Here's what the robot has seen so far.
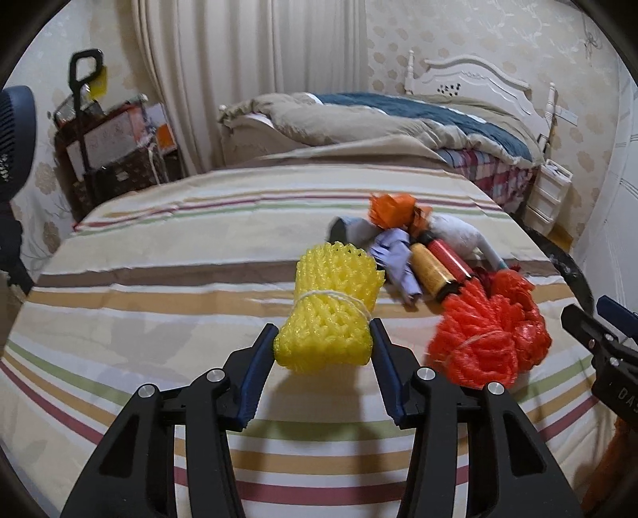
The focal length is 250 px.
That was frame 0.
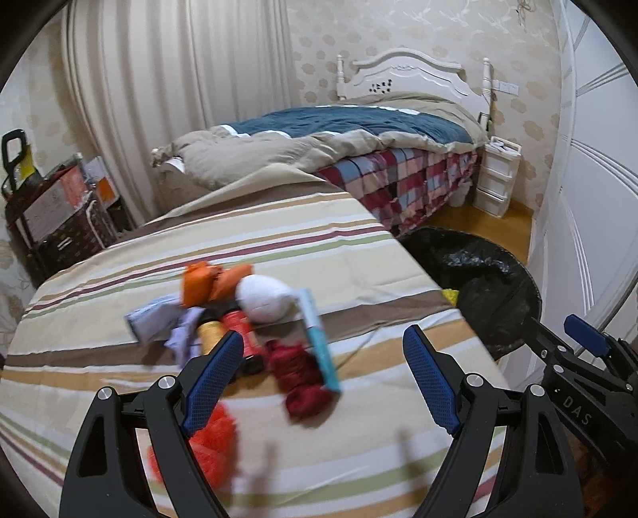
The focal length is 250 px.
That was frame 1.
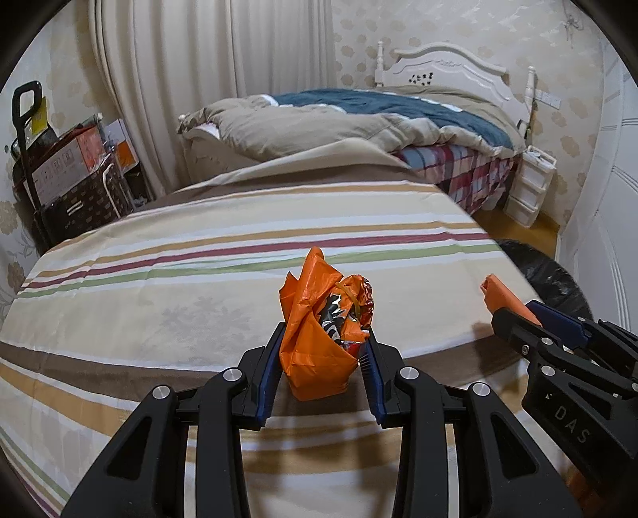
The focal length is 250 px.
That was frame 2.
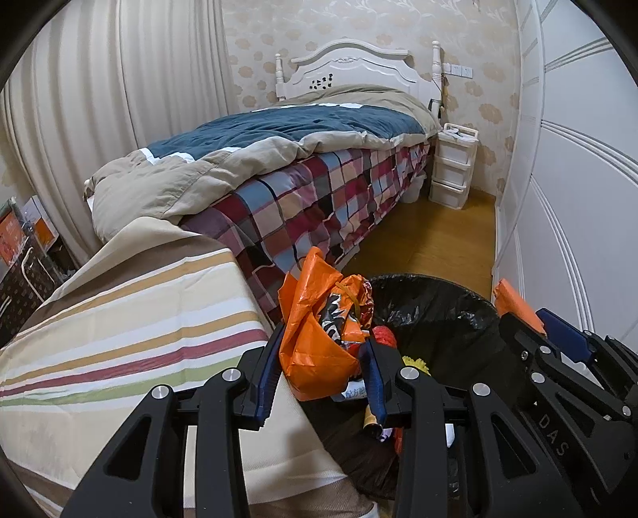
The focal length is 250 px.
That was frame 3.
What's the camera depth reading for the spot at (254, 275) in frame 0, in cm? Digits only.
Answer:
20.8
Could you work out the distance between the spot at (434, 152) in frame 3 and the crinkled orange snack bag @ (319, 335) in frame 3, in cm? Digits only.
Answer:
178.8
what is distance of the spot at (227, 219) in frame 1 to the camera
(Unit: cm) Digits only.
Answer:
36.5
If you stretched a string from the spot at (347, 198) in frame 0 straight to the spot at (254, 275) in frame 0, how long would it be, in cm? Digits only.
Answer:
16.5
